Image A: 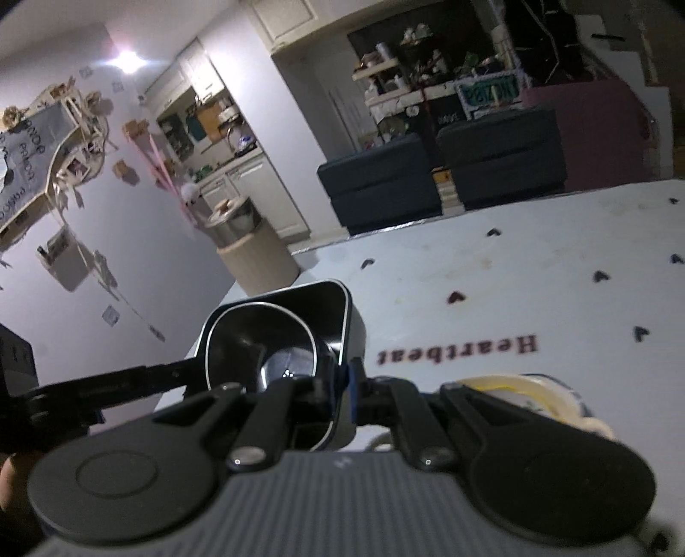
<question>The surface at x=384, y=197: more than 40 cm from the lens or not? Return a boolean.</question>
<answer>true</answer>
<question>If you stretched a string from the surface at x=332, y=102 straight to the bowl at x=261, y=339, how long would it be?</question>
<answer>I'd say 234.5 cm.</answer>
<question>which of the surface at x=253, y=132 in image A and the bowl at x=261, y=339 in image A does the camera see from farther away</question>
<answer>The surface at x=253, y=132 in image A is deeper.</answer>
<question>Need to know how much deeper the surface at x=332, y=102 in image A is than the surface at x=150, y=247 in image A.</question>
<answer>104.4 cm, approximately.</answer>
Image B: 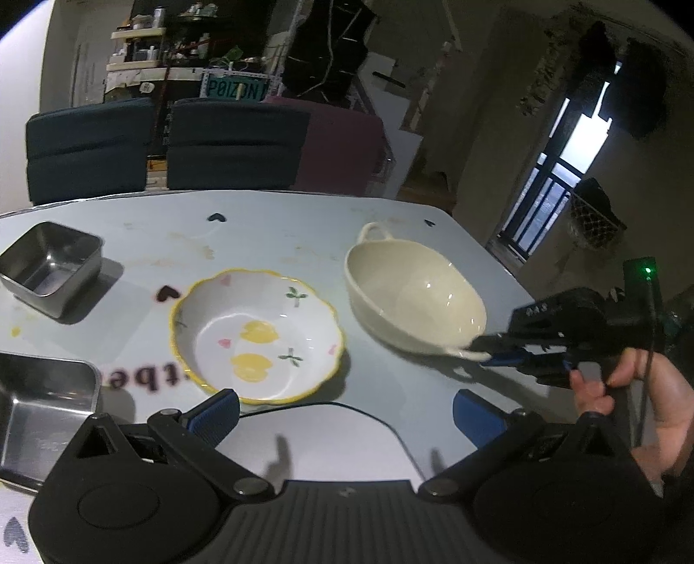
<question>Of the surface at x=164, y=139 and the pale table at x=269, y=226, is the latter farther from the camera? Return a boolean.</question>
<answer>false</answer>
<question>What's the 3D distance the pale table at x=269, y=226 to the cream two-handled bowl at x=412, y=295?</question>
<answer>They're about 22.2 cm apart.</answer>
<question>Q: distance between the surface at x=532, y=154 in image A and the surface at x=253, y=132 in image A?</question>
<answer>Around 197.0 cm.</answer>
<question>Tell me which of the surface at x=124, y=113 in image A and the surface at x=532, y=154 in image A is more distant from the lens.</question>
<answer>Farther: the surface at x=124, y=113 in image A</answer>
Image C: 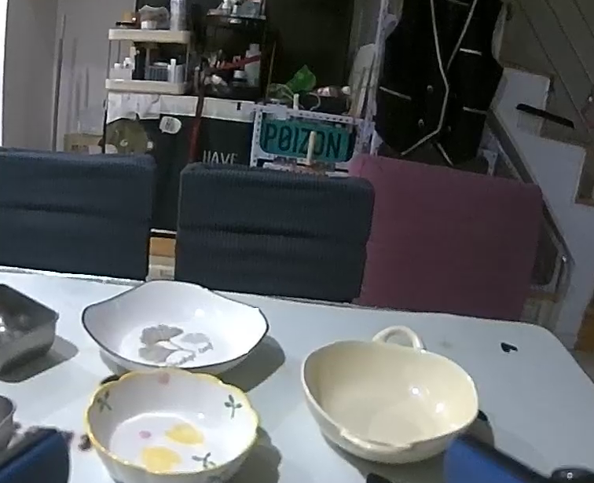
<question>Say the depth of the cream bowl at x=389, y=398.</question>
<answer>57.4 cm.</answer>
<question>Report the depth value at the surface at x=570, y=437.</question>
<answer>55.5 cm from the camera.</answer>
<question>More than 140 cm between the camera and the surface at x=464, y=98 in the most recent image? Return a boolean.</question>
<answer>true</answer>
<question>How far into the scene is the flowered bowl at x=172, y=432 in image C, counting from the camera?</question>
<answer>Around 47.7 cm.</answer>
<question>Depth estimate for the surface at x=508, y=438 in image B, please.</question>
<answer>Depth: 7.5 cm.</answer>
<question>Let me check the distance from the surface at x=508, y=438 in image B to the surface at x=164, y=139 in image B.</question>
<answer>My estimate is 199.1 cm.</answer>
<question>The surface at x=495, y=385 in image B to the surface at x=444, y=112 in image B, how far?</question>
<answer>My estimate is 256.0 cm.</answer>
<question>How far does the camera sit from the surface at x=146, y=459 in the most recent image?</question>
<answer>Maybe 43.5 cm.</answer>
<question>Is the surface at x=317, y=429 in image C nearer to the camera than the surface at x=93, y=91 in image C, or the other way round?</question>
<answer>The surface at x=317, y=429 in image C, I think.</answer>
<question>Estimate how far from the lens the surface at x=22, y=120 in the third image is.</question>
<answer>It's about 213.6 cm away.</answer>
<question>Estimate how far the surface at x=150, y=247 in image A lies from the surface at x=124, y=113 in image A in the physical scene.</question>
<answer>About 58.7 cm apart.</answer>
